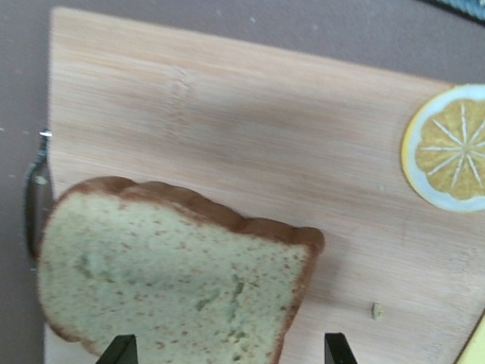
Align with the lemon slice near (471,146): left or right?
right

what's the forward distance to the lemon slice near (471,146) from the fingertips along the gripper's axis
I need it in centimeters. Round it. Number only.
3

